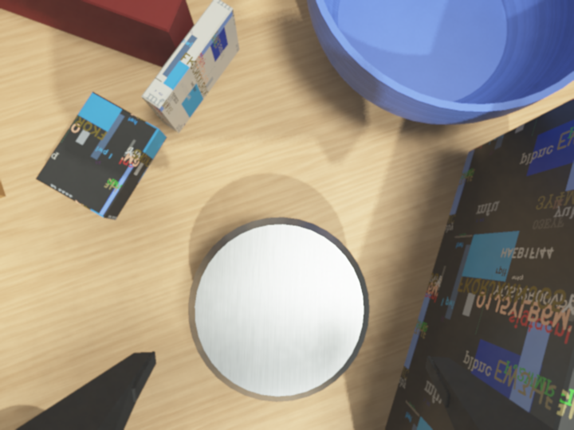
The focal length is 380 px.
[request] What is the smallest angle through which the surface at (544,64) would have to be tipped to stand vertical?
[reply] about 22 degrees
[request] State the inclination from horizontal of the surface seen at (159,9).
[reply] about 0 degrees
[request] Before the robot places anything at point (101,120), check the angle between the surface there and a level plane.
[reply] about 0 degrees
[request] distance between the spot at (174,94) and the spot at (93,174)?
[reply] about 6.0 centimetres
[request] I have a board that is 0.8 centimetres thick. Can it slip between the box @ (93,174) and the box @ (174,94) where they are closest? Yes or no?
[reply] no
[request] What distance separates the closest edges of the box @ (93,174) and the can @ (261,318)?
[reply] about 5.7 centimetres
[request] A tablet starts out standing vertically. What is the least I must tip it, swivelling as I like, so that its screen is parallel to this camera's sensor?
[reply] about 84 degrees
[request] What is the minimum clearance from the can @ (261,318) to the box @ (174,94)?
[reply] about 6.6 centimetres
